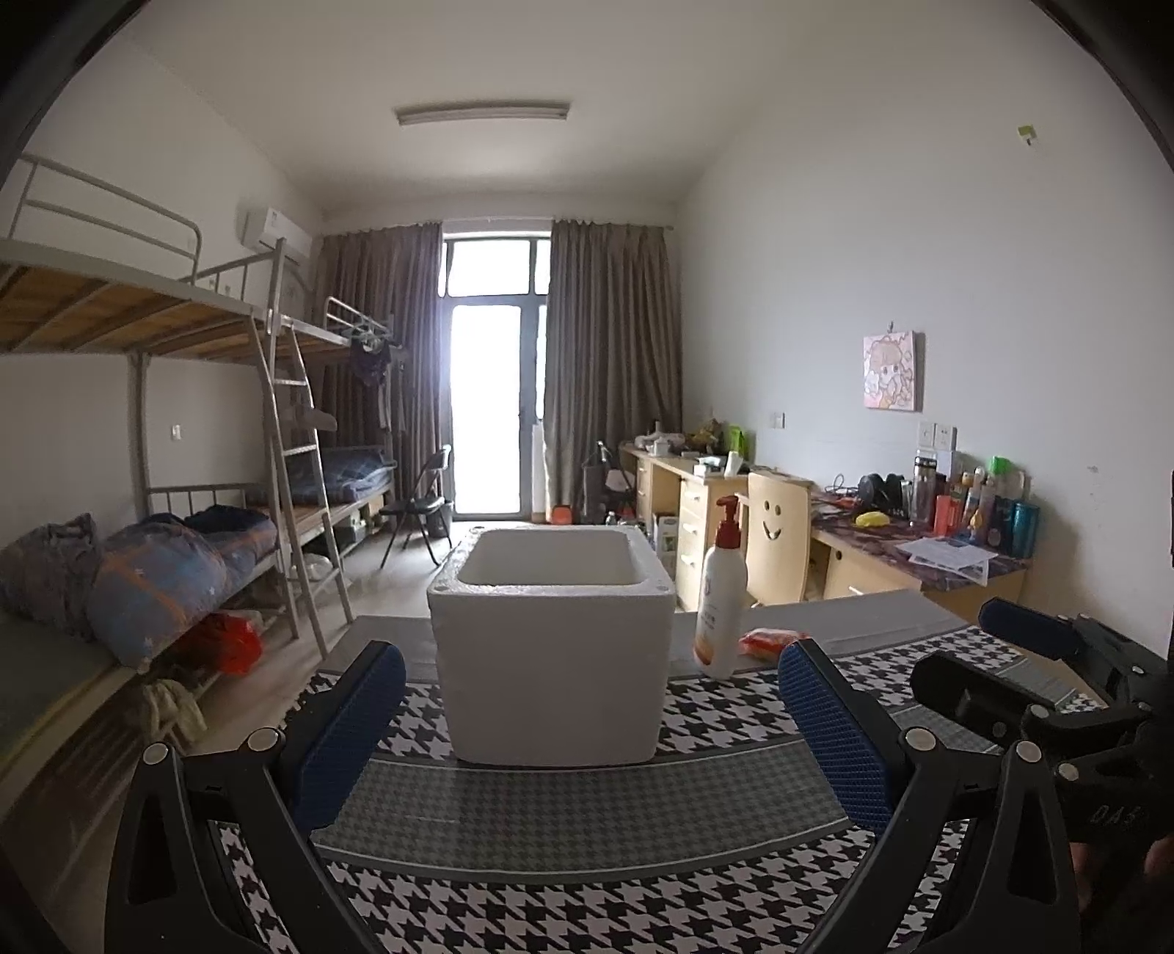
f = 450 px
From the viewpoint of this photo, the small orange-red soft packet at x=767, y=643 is 484mm away.
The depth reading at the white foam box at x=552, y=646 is 294mm.
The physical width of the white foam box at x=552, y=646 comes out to 162mm.
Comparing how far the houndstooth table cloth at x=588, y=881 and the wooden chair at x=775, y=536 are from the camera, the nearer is the houndstooth table cloth.
